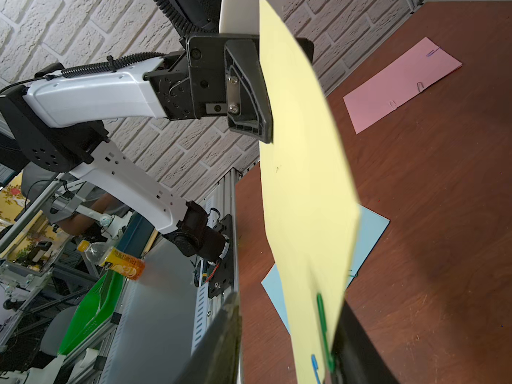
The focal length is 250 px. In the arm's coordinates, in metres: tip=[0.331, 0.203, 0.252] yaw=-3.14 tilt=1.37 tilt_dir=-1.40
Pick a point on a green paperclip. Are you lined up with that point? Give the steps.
Green paperclip: at (324, 326)
Going straight down, the gripper lands: below the image
Error right in the image ≈ 0.020 m
Error up in the image ≈ -0.012 m, after correcting for the viewing angle (in raw pixels, the point is above the landing spot)
Image right, in the arm's axes = (cos(yaw), sin(yaw)) = (cos(-3.14), sin(-3.14)) = (-1.000, -0.002)
Image up, in the arm's axes = (-sin(yaw), cos(yaw)) = (0.002, -1.000)
Move = error right * image right + error up * image up = 0.020 * (-1.000, -0.002) + (-0.012) * (0.002, -1.000) = (-0.020, 0.012) m
Target = tip + move = (0.331, 0.203) + (-0.020, 0.012) = (0.311, 0.215) m
Distance to move = sqrt((-0.020)^2 + 0.012^2) = 0.023 m
Lined up (within 0.02 m)? 0.023 >= 0.02, so no
